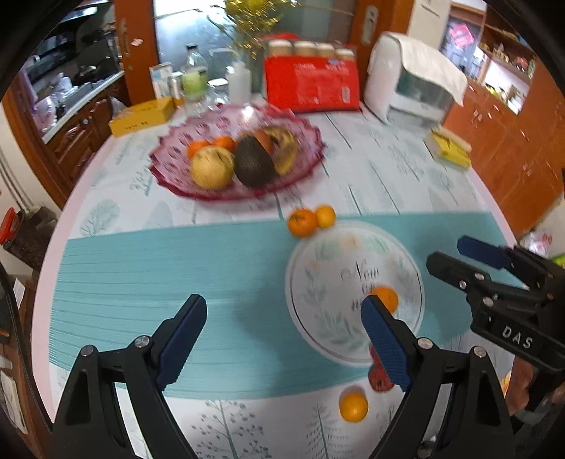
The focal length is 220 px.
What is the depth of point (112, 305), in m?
0.22
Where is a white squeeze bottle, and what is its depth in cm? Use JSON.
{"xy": [238, 80], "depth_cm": 45.1}
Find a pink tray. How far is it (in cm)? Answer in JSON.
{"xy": [169, 168], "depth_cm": 29.2}
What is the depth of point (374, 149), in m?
0.44
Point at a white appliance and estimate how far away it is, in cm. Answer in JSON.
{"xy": [399, 96], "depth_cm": 42.7}
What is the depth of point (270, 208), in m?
0.32
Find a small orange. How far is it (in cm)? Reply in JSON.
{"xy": [303, 222], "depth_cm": 27.0}
